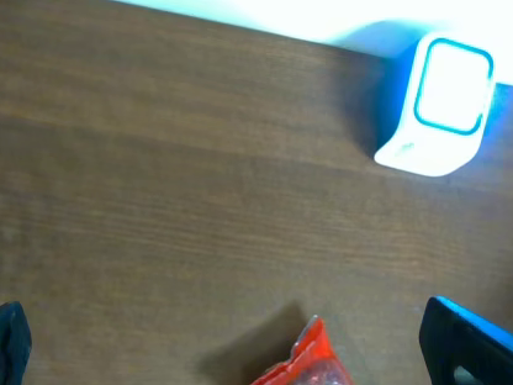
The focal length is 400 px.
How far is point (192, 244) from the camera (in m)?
0.378
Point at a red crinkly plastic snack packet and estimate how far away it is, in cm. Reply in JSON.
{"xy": [307, 379], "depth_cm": 33.1}
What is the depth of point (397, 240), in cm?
42.0
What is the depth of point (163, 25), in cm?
43.5
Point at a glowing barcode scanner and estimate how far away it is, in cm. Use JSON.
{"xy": [433, 120], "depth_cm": 38.7}
